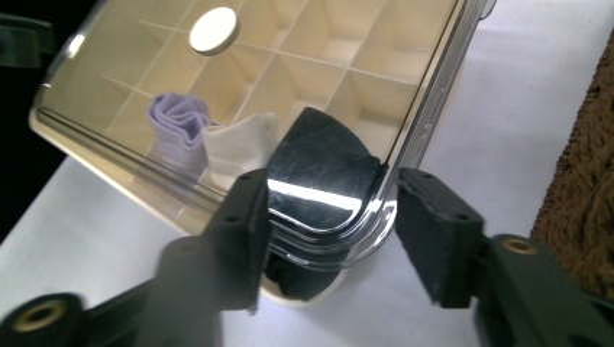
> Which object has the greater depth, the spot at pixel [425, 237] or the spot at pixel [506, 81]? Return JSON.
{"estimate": "spot at pixel [506, 81]"}
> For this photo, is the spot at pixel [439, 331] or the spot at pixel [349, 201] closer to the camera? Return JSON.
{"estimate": "spot at pixel [349, 201]"}
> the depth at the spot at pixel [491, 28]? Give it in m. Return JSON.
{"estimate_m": 0.222}
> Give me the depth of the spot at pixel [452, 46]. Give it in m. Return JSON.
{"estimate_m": 0.140}
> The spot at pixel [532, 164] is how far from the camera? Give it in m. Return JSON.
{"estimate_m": 0.182}
